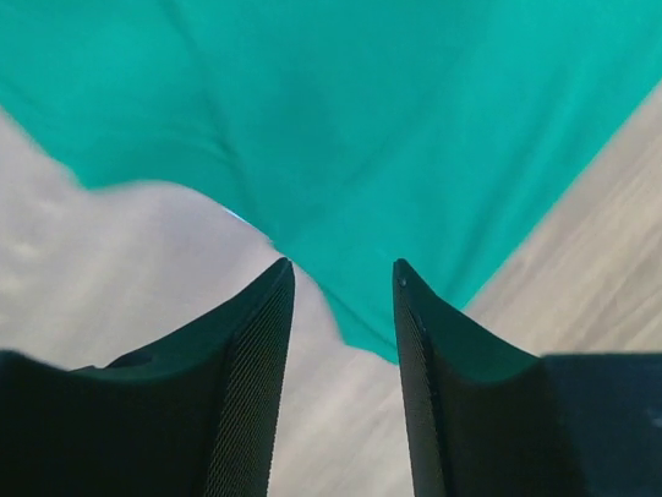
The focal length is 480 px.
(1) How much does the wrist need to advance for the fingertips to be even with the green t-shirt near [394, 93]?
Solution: 0.091 meters more.
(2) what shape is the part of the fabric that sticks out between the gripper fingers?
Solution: a pointed corner, roughly triangular
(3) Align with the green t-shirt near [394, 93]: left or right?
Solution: Right, as far as I can tell.
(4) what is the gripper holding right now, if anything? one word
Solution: nothing
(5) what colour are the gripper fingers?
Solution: black
